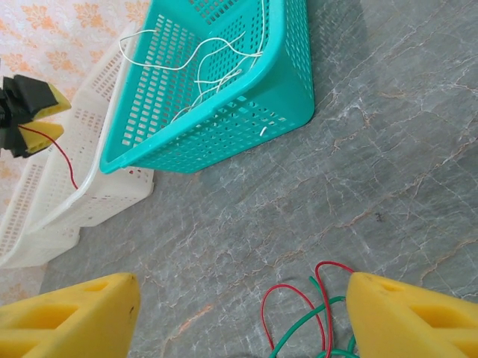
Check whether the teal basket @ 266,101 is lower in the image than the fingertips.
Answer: No
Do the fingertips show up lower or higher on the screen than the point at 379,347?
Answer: Higher
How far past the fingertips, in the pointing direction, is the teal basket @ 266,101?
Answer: 16.3 cm
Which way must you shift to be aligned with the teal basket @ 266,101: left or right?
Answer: Right
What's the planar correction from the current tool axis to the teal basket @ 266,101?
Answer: Right by 1.9 cm / up by 2.6 cm
